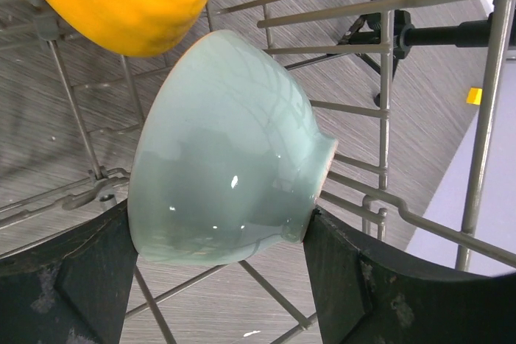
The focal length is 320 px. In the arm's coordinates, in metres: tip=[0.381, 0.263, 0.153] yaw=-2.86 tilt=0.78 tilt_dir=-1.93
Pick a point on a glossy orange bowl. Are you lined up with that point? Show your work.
Glossy orange bowl: at (135, 21)
Where the gripper would land if lowered straight down: (221, 204)
Offset right in the picture: about -0.027 m
Offset up in the picture: about 0.081 m
Picture right, in the arm's axes = (cos(yaw), sin(yaw)) = (cos(-2.86), sin(-2.86)) = (-0.961, -0.278)
Picture up, in the arm's axes = (-sin(yaw), cos(yaw)) = (0.278, -0.961)
Move = offset right * picture right + offset up * picture up = -0.027 * (-0.961, -0.278) + 0.081 * (0.278, -0.961) = (0.048, -0.070) m
Goal = tip + move = (0.381, 0.263) + (0.048, -0.070) = (0.429, 0.193) m
Length of the move = sqrt(0.048^2 + (-0.070)^2) = 0.085 m
Lined up (within 0.02 m)? 0.085 >= 0.02, so no
